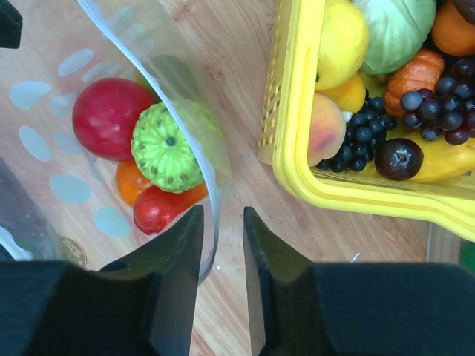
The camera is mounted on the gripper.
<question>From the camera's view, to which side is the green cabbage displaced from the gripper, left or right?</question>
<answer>right</answer>
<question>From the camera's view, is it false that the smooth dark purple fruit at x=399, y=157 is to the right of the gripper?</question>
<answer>no</answer>
